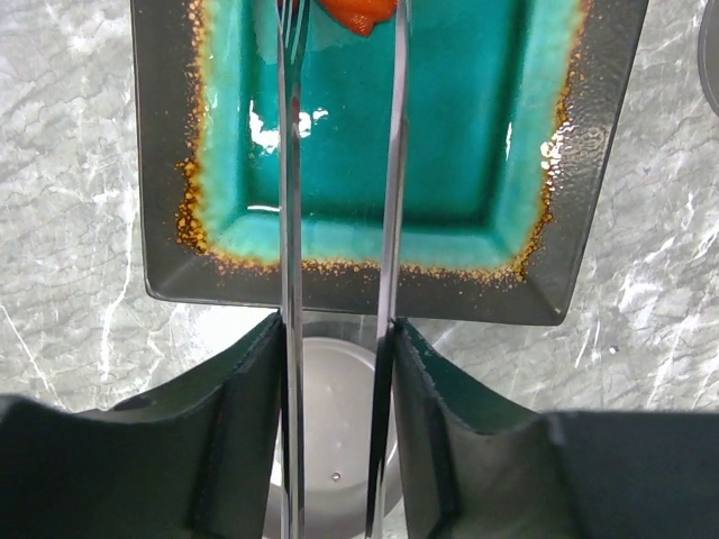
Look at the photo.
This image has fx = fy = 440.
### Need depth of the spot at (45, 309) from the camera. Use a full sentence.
In camera coordinates, the spot at (45, 309) has a depth of 23.4 centimetres.

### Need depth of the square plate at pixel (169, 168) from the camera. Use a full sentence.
The range from the camera to the square plate at pixel (169, 168) is 19.3 centimetres.

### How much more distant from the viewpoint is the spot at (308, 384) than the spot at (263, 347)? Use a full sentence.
The distance from the camera to the spot at (308, 384) minus the distance to the spot at (263, 347) comes out to 13.5 centimetres.

